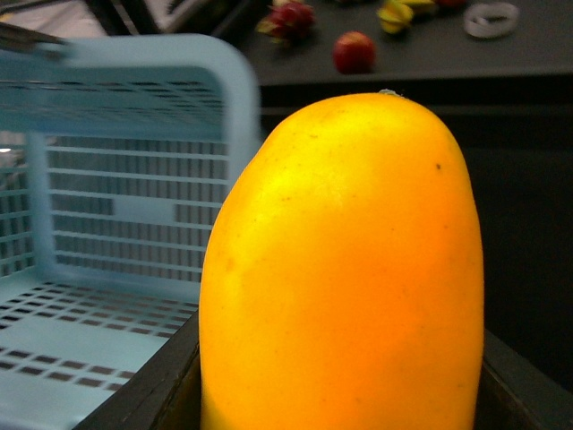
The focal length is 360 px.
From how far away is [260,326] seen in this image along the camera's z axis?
0.203 feet

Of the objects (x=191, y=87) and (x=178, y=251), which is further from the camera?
(x=178, y=251)

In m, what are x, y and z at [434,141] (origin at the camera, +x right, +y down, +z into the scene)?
(0.028, -0.015, 0.067)

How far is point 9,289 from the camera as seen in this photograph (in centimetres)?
38.6

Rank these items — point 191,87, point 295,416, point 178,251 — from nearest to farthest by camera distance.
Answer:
point 295,416
point 191,87
point 178,251

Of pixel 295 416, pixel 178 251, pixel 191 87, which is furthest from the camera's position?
pixel 178 251

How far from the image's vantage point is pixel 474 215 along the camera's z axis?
0.223 feet

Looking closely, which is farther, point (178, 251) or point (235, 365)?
point (178, 251)

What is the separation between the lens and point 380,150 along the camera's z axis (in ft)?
0.21

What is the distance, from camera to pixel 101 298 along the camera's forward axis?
402mm

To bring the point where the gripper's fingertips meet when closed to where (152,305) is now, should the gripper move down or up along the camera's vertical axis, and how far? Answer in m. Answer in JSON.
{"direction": "down", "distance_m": 0.074}

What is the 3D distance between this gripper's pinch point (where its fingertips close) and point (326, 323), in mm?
40

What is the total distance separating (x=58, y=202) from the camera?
1.409 ft

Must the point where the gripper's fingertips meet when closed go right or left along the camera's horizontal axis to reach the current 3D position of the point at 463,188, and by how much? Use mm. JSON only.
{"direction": "right", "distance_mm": 26}

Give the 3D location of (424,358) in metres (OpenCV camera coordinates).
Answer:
(0.024, 0.024, 0.061)

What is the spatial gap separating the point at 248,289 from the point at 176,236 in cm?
37.0

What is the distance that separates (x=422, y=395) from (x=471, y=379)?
1.1cm

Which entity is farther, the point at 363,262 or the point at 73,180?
the point at 73,180

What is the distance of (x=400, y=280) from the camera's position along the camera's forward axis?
0.06m

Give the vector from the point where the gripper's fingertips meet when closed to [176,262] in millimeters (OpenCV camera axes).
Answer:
(-137, 28, 317)

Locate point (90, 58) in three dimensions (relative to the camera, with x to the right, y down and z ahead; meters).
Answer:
(-0.115, -0.094, 0.207)

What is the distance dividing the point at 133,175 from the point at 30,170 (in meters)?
0.13

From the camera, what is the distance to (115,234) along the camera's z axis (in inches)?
16.74

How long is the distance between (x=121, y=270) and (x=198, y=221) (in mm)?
119

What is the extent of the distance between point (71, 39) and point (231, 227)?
0.21 metres

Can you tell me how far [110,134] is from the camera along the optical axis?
40.2 centimetres

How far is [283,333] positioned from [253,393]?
1.2 centimetres
